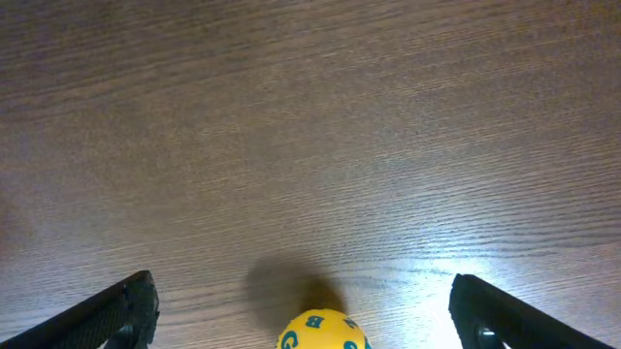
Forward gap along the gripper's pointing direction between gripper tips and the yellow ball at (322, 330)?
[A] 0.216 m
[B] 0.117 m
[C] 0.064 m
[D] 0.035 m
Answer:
[C] 0.064 m
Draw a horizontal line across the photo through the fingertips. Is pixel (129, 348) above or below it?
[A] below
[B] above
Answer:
[A] below
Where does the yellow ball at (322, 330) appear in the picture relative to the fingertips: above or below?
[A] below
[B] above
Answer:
[A] below
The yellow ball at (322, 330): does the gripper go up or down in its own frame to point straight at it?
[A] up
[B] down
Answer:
[B] down
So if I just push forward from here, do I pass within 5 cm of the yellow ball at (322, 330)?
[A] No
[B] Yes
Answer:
[A] No
